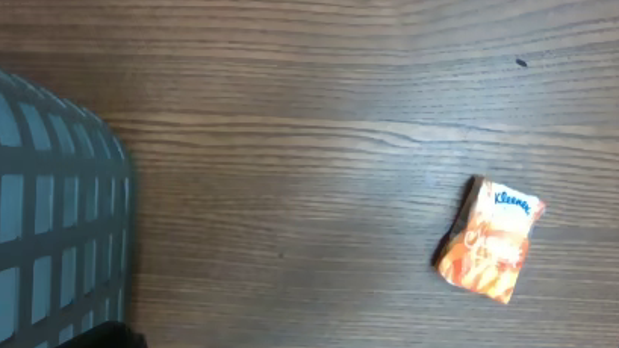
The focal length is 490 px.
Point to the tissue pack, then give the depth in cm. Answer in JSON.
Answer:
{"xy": [491, 238], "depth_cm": 31.0}

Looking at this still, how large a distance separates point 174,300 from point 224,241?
5.5 centimetres

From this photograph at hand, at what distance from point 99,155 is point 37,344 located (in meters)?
0.100

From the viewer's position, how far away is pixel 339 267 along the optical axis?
1.150ft

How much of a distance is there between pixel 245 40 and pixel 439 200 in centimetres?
17.8

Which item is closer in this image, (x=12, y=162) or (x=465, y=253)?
(x=12, y=162)

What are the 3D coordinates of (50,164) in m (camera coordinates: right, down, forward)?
(-0.108, -0.004, 0.223)

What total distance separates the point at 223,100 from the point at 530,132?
0.723 feet

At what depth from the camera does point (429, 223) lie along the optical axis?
1.130 ft

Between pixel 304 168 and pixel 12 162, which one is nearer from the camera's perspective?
pixel 12 162

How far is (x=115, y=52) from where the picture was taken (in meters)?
0.365

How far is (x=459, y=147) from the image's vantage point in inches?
13.47

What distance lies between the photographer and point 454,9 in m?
0.342

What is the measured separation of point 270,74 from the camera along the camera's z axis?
35.5 centimetres

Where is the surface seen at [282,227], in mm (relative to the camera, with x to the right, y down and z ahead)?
(-18, 38, 354)

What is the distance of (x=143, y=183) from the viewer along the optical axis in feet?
1.193

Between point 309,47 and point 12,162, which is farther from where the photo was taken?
point 309,47

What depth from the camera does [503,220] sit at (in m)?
0.308
